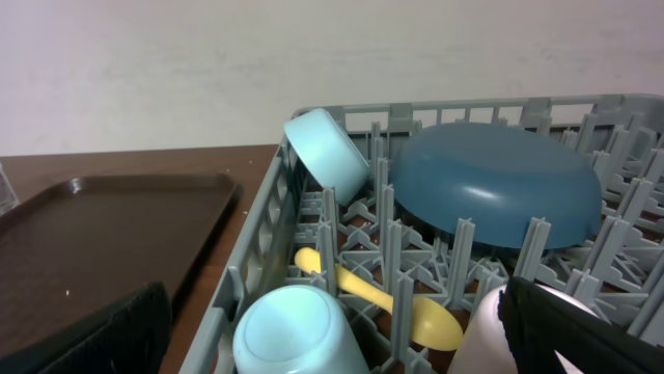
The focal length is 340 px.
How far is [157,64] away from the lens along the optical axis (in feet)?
1.85

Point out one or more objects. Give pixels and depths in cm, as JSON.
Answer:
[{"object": "cups", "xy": [296, 332], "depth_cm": 15.9}]

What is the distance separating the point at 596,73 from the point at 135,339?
704mm

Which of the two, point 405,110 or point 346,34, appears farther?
point 346,34

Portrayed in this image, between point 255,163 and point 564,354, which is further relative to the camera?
point 255,163

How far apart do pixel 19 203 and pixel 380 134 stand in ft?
1.74

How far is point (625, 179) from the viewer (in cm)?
43.3

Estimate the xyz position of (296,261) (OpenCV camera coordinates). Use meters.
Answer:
(-0.031, 0.073, 0.324)

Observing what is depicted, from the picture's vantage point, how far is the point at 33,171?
1.954 feet

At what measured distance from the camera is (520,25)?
1.683ft

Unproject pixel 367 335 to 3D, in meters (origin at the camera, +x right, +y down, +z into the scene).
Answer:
(0.030, 0.115, 0.258)

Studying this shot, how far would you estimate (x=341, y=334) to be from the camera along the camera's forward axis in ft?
0.52

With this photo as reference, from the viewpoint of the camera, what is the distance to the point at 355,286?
28.7 cm

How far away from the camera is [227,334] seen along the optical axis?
185 mm

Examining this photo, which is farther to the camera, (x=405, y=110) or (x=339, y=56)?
(x=339, y=56)

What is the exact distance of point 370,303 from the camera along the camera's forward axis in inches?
11.17

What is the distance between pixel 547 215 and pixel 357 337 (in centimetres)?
17.4

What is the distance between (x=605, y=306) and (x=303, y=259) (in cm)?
25.1
